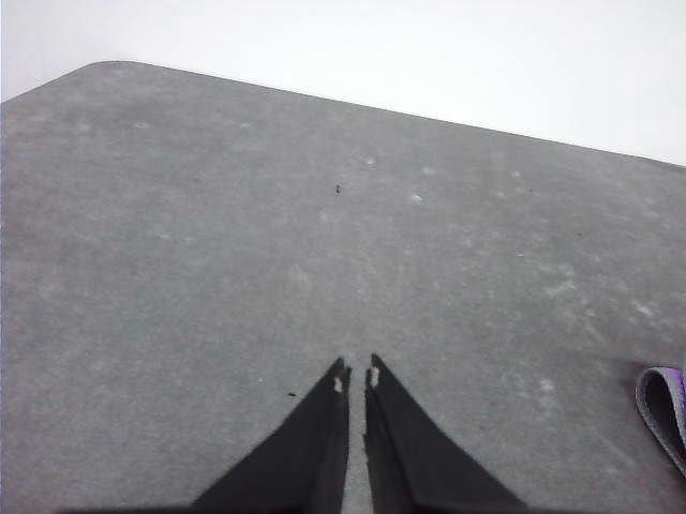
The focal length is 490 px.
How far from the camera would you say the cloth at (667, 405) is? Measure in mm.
Around 285mm.
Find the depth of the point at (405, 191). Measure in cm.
Around 48.7cm.
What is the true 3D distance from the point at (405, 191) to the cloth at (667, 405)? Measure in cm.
Around 28.6cm.
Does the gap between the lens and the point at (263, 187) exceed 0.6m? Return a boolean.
False
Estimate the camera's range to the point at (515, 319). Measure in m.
Around 0.342m.
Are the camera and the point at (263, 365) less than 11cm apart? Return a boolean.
False
